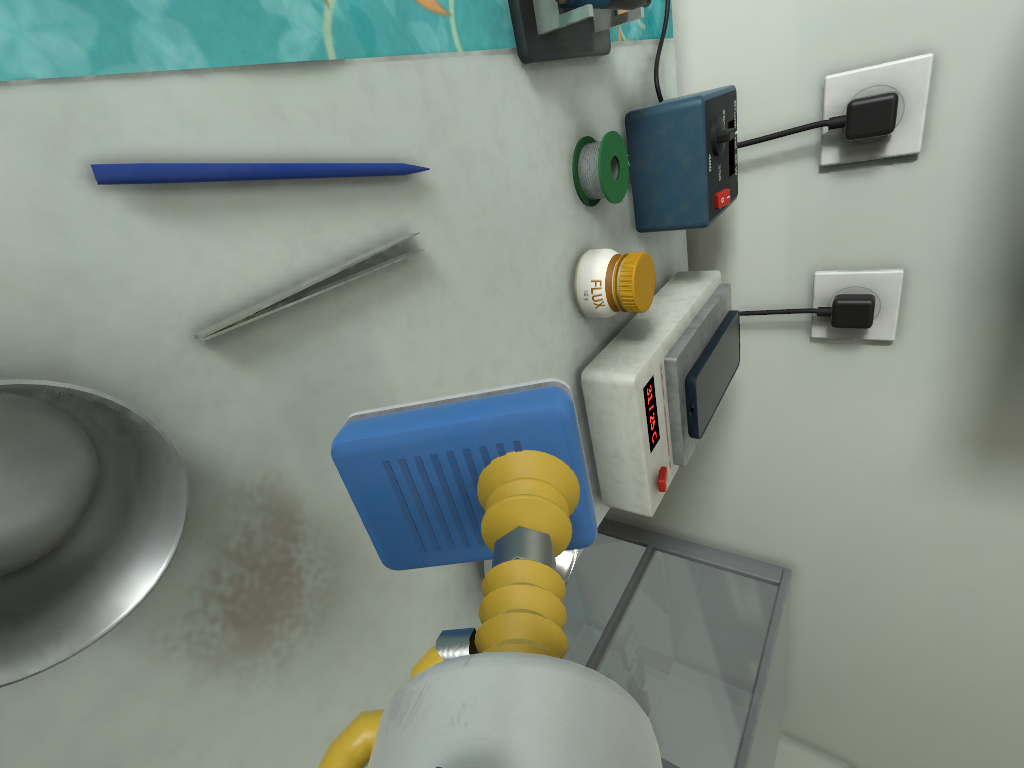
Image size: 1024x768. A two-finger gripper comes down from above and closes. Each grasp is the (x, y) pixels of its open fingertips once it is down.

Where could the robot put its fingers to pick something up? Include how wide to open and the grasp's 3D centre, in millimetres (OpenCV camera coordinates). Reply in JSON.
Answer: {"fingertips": [[289, 134], [306, 207]], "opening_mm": 29, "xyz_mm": [-90, -90, 213]}

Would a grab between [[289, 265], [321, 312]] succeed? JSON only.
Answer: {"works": true}

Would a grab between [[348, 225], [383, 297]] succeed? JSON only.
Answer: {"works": true}

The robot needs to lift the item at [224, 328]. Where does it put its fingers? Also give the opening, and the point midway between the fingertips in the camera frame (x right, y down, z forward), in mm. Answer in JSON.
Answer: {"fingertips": [[299, 252], [326, 316]], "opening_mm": 30, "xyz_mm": [-88, -44, 224]}

